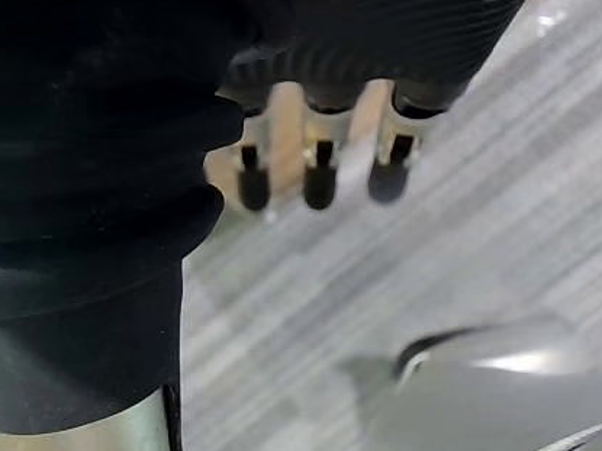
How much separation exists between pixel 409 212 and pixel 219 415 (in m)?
0.355

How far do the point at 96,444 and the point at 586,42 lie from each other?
673 mm

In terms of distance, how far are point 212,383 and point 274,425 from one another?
3.92 inches

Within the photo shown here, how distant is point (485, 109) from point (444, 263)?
200 mm

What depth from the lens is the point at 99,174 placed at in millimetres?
50

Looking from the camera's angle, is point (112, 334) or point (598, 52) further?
point (598, 52)

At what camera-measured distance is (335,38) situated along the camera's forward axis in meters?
0.085

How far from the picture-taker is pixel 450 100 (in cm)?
12.4

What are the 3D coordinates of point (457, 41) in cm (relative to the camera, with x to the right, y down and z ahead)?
(3.0, -3.6, 9.1)

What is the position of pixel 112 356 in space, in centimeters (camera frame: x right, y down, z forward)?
(-2.7, 1.9, 6.0)

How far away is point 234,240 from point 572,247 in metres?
0.403

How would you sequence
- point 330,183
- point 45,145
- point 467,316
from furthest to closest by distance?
point 467,316
point 330,183
point 45,145

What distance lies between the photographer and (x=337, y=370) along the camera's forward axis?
528mm

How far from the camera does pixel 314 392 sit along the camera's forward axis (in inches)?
20.78

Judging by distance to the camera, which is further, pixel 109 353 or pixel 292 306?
pixel 292 306

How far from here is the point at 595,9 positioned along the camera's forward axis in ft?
1.888

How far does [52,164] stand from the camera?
0.046 m

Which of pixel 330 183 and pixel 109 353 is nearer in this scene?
pixel 109 353

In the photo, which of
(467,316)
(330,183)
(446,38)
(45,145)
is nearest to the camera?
(45,145)

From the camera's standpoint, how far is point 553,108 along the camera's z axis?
0.554 metres

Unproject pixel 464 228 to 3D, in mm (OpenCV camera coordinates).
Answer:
(192, 5, 538)

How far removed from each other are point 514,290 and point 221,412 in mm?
382

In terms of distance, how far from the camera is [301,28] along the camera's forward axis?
0.081 m
